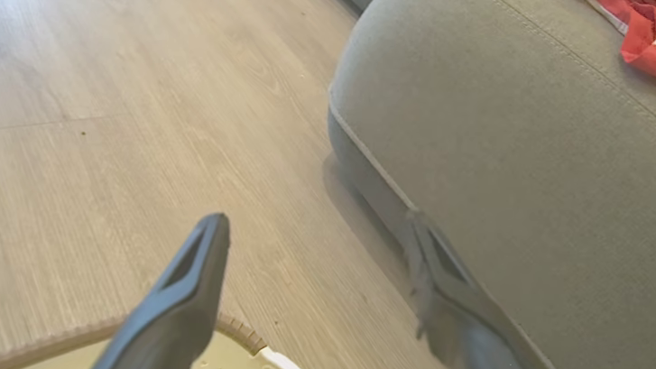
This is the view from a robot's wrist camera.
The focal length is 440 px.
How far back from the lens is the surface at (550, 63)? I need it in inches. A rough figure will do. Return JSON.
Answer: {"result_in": 15}
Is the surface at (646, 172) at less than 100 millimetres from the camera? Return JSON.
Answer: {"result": false}
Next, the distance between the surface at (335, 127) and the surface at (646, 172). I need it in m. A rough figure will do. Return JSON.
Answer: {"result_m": 0.35}
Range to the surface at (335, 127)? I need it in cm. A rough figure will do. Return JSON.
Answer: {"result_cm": 59}
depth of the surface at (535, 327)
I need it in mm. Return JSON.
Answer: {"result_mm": 427}
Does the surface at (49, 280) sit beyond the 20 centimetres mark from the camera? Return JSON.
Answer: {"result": true}
